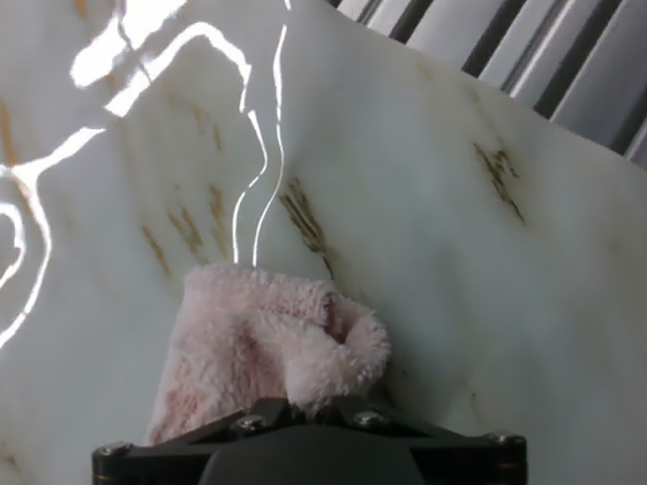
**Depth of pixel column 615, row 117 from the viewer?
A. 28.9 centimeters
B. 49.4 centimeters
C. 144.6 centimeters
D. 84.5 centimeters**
A.

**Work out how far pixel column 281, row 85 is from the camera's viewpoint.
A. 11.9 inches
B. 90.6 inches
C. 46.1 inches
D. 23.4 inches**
A.

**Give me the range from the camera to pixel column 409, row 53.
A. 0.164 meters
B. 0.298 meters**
B.

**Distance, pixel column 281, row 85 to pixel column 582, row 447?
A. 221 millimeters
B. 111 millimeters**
A.

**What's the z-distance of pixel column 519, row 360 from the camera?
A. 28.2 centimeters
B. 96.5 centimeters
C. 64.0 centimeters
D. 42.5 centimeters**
A.

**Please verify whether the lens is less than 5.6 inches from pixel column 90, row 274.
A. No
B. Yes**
A.

